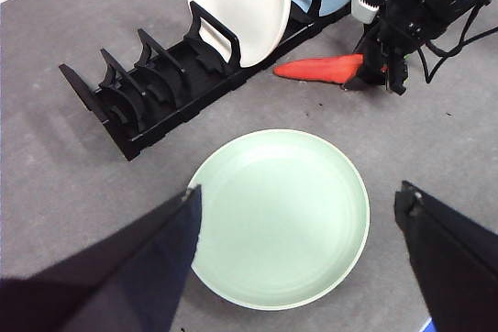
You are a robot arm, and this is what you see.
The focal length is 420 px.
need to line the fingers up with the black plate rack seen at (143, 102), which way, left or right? For the black plate rack seen at (143, 102), it's left.
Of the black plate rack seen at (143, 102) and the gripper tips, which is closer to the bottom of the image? The gripper tips are nearer the bottom of the image than the black plate rack seen at (143, 102).
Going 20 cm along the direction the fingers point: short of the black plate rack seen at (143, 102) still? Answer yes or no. yes
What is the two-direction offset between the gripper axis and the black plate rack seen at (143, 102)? The in-plane displacement from the gripper axis to the black plate rack seen at (143, 102) amounts to 19.7 cm left and 10.0 cm down.
